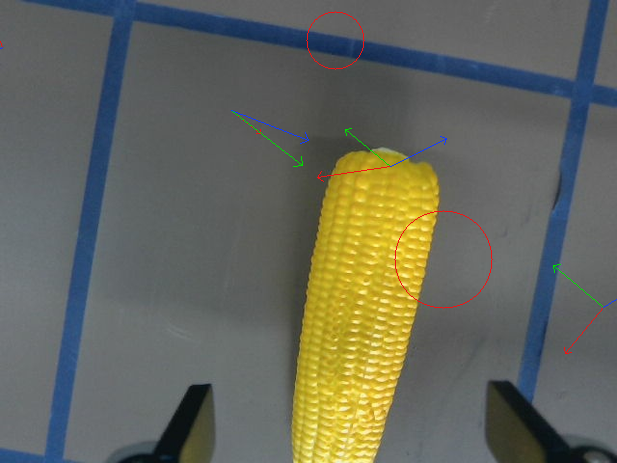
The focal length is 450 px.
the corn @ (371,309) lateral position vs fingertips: 0.013 m right
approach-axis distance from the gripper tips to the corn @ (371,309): 0.029 m
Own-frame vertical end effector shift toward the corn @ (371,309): up
